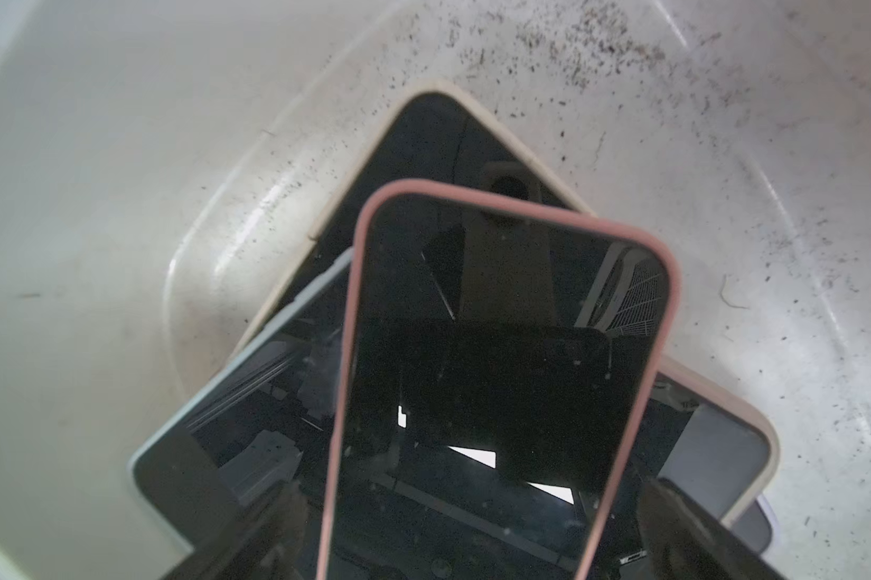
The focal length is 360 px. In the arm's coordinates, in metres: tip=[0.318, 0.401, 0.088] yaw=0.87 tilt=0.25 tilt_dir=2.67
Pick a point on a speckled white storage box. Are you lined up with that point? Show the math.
Speckled white storage box: at (138, 111)
Where the gripper would land: (485, 361)
Error right in the picture ≈ -0.147 m
Error up in the picture ≈ 0.102 m
Picture right, in the arm's axes = (cos(yaw), sin(yaw)) = (cos(0.87), sin(0.87)) = (0.645, 0.764)
Picture up, in the arm's axes = (-sin(yaw), cos(yaw)) = (-0.764, 0.645)
Move = error right * picture right + error up * picture up = -0.147 * (0.645, 0.764) + 0.102 * (-0.764, 0.645) = (-0.173, -0.047) m
New position = tip + move = (0.318, 0.401) + (-0.173, -0.047) = (0.145, 0.354) m
Length of the move = sqrt((-0.173)^2 + (-0.047)^2) = 0.179 m
Lined up (within 0.02 m)? 0.179 >= 0.02, so no
